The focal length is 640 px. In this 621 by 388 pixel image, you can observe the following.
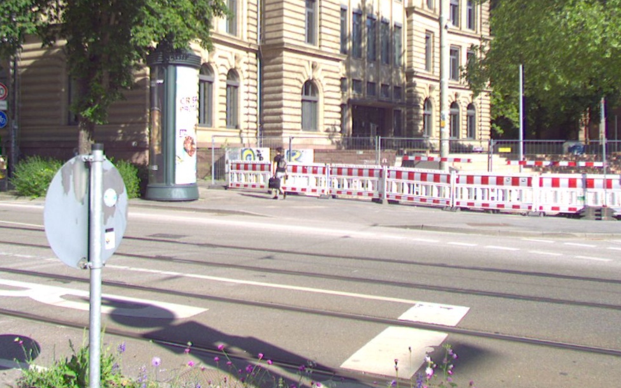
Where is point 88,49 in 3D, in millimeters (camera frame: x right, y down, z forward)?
(-7080, -4462, 19522)

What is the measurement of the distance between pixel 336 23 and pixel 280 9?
5.19 m

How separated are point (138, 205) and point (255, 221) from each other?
4.78 m

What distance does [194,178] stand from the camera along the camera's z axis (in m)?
19.3

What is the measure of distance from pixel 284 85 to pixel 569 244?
920 inches

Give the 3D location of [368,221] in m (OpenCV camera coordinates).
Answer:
(1.32, 0.60, 15.08)

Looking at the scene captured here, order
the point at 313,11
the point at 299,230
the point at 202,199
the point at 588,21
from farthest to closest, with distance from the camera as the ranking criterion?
1. the point at 313,11
2. the point at 588,21
3. the point at 202,199
4. the point at 299,230

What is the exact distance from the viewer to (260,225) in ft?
45.2

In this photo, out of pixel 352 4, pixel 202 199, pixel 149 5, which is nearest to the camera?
pixel 149 5

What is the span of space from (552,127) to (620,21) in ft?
167

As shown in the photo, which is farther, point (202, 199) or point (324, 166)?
point (324, 166)

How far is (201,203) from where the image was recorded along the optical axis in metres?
18.9

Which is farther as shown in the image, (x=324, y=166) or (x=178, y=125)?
(x=324, y=166)

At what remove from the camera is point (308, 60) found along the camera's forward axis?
3482 centimetres

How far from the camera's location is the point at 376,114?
46784 millimetres

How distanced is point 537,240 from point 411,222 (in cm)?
323

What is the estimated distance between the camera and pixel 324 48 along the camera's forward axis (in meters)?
36.0

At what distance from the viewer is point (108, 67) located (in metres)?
19.0

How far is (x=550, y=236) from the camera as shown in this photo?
12.6 metres

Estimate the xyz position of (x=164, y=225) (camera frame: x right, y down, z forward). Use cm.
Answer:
(-306, 65, 1323)

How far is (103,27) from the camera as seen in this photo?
1834 centimetres

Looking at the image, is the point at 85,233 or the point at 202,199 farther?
the point at 202,199

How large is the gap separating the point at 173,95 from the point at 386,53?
27326mm
